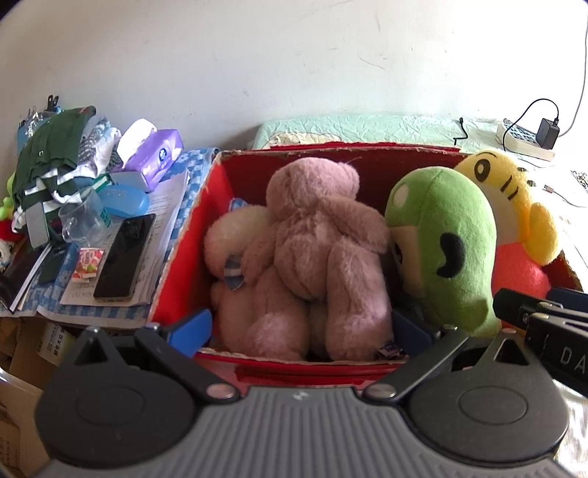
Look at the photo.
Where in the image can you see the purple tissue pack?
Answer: (154, 154)
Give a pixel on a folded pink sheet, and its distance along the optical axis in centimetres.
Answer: not in this picture
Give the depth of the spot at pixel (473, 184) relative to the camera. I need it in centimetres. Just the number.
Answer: 14.7
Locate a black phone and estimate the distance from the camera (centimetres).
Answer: (125, 254), 35.5 centimeters
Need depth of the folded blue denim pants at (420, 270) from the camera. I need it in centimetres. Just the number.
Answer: no folded blue denim pants in this image
